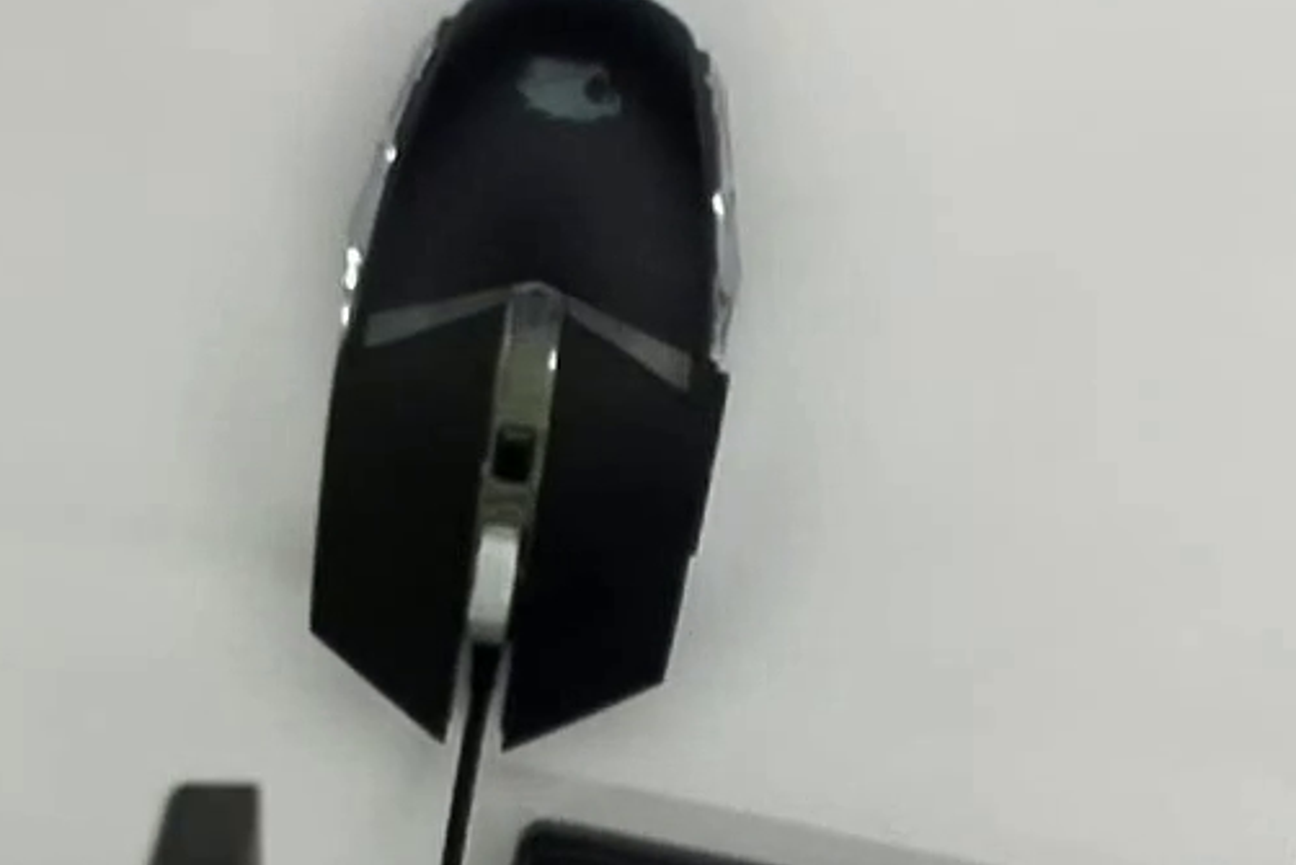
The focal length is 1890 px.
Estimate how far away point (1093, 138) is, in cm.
30.9
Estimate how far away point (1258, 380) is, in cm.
31.7
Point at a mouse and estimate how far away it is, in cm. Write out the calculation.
Pixel: (522, 432)
Edges: (341, 337), (726, 382)
Size in the image = sqrt((726 - 341)^2 + (382 - 337)^2) = 388 px
Physical size ≈ 6.0 cm
Depth = focal length * physical size / size in the image = 1890 * 6.0 / 388 = 29.2 cm
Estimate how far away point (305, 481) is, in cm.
33.1
